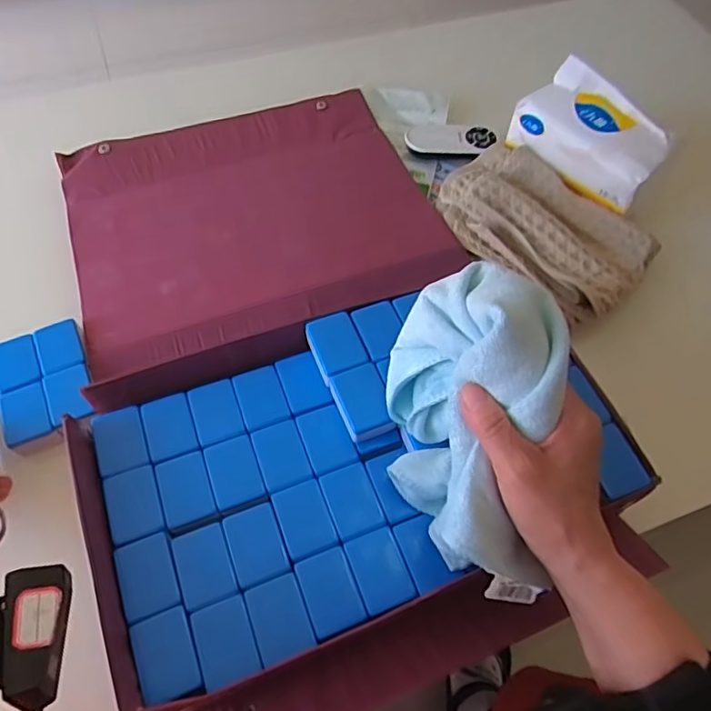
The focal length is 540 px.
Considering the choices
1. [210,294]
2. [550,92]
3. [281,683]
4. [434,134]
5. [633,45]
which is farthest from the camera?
[633,45]

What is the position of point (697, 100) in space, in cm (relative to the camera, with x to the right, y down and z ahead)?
(60.9, -45.4, 95.3)

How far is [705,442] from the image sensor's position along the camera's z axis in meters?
0.67

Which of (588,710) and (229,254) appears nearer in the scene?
(588,710)

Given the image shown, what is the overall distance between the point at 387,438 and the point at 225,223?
0.985ft

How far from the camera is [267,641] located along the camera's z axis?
34.0 centimetres

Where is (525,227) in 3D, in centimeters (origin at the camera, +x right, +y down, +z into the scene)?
(17.7, -13.3, 56.0)

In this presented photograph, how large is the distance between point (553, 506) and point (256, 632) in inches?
7.95

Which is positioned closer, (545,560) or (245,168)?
(545,560)

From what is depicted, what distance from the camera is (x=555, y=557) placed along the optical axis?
29.9cm

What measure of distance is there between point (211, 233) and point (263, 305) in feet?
0.36

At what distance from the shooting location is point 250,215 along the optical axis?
57.0 cm

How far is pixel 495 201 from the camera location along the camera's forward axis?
56.1cm

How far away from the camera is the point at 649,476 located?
0.38 meters

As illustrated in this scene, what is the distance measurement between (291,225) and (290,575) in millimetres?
350

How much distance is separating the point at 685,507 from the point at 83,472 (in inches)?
32.17

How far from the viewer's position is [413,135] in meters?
0.64

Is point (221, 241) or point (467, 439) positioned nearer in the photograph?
point (467, 439)

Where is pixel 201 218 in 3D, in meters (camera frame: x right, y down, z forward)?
(-0.162, -0.144, 0.564)

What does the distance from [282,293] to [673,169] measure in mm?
888

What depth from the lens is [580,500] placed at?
292mm

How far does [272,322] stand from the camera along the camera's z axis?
495 millimetres

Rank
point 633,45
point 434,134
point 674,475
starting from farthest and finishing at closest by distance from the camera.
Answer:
point 633,45, point 674,475, point 434,134
